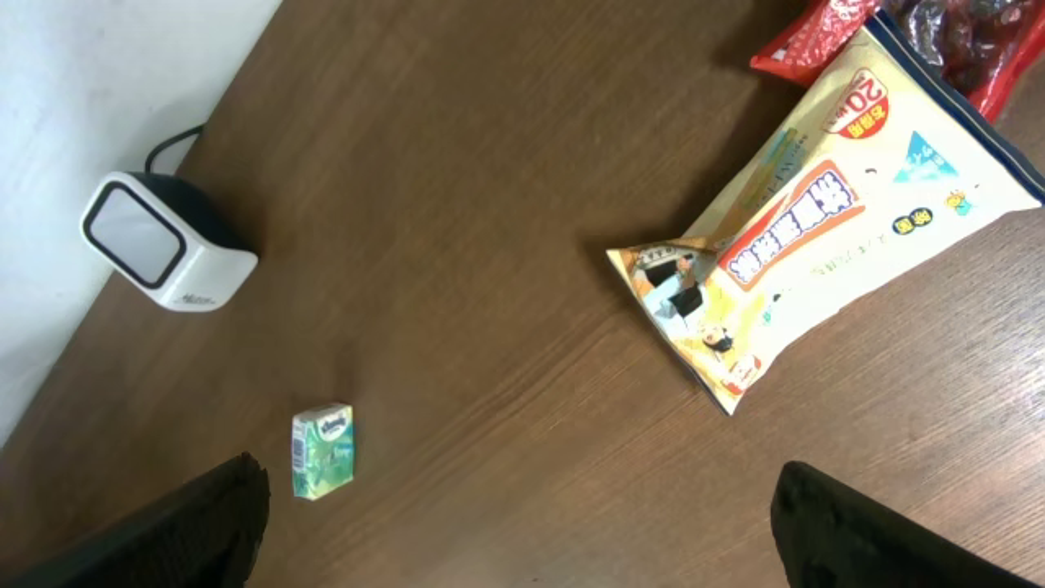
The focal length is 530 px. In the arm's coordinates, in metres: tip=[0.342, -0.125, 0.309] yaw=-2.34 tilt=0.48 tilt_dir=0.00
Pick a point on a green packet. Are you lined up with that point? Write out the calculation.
Green packet: pixel (324, 440)
Going straight down, the gripper lands at: (660, 313)
Error right in the picture ≈ -0.288 m
Error up in the picture ≈ -0.131 m
Picture right, in the arm's axes = (cos(yaw), sin(yaw)) = (cos(-2.34), sin(-2.34)) = (-0.696, -0.718)
Picture up, in the arm's axes = (-sin(yaw), cos(yaw)) = (0.718, -0.696)
Move = error right × picture right + error up × picture up = -0.288 × (-0.696, -0.718) + (-0.131) × (0.718, -0.696) = (0.106, 0.298) m
Target = tip + move = (0.342, -0.125) + (0.106, 0.298) = (0.448, 0.173) m
Length of the move = √(0.106² + 0.298²) = 0.316 m
Lined up (within 0.02 m)? 0.316 ≥ 0.02, so no
